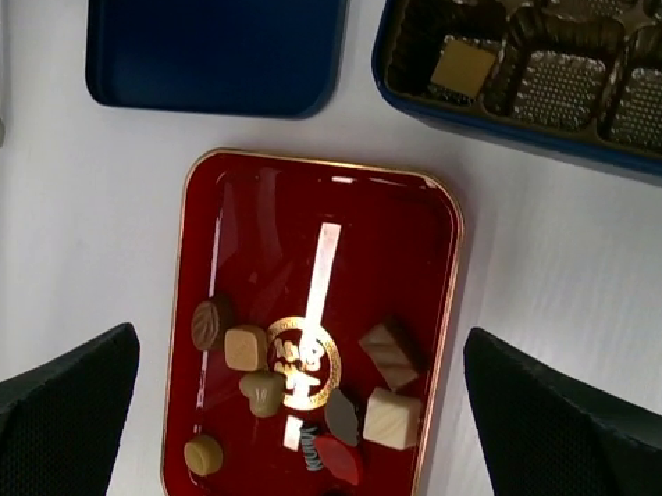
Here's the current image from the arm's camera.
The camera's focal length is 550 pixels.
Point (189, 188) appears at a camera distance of 323 mm.
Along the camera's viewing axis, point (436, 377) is 268 mm out.
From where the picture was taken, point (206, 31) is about 335 mm away.
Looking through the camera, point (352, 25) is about 296 mm away.
